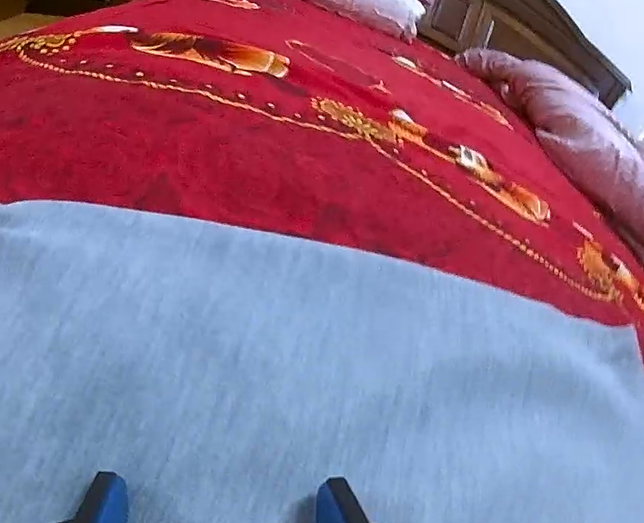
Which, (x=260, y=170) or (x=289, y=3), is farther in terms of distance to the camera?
(x=289, y=3)

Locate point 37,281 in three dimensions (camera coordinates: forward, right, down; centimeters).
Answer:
(12.5, -9.0, 0.3)

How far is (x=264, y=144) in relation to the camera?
0.26 metres

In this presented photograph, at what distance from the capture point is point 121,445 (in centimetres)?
10.3

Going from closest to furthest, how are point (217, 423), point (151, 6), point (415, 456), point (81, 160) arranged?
1. point (217, 423)
2. point (415, 456)
3. point (81, 160)
4. point (151, 6)

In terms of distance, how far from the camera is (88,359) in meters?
0.12

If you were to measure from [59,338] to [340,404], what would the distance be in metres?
0.09

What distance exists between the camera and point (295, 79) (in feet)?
1.35

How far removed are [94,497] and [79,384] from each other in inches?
1.51

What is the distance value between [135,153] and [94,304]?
0.10m

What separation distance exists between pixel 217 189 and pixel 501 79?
153.7 centimetres

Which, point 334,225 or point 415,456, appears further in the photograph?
point 334,225

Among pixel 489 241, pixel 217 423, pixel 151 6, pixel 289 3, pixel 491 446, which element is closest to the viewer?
pixel 217 423

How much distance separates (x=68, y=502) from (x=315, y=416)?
0.257 feet

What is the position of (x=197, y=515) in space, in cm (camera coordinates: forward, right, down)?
(9.9, -3.0, 6.4)

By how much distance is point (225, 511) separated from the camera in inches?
4.02

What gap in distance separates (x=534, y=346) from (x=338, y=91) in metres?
0.32

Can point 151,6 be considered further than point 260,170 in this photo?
Yes

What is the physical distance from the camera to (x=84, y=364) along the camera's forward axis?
0.375 ft

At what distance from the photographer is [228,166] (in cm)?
22.4

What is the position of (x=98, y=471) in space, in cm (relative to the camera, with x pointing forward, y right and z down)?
(9.5, -5.6, 5.2)

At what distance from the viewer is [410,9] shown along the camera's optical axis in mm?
1313

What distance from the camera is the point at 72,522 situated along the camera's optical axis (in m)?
0.07
